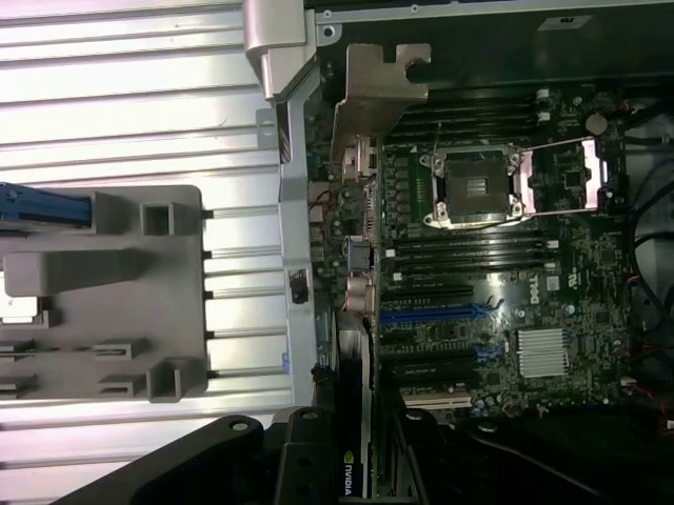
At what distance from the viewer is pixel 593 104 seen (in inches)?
14.98

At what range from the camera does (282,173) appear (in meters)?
0.253

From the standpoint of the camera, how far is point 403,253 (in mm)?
385

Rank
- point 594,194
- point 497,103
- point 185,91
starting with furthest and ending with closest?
1. point 185,91
2. point 497,103
3. point 594,194

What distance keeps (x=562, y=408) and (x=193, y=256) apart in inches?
15.13

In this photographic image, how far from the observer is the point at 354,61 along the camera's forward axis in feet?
0.383

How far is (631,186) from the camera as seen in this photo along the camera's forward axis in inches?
15.17

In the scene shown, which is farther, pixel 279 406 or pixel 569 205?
pixel 279 406

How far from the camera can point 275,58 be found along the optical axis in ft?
0.782

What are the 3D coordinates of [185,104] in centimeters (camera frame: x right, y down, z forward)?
(-14.7, -15.0, 40.4)

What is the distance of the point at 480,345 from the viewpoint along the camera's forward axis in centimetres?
38.9

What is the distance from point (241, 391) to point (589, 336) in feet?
1.117

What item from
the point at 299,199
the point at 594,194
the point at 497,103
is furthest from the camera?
the point at 497,103

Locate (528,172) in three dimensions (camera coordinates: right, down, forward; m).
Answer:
(0.173, -0.077, 0.372)

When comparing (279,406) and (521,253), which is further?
(279,406)

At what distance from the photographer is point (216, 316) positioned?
412 mm

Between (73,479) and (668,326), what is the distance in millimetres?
596

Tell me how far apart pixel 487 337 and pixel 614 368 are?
0.415 feet

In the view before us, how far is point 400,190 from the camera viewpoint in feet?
1.254

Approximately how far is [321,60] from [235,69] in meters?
0.185

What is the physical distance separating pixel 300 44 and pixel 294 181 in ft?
0.255

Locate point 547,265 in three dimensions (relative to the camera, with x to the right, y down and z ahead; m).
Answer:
(0.189, 0.007, 0.370)

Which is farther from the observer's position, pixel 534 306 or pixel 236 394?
pixel 236 394
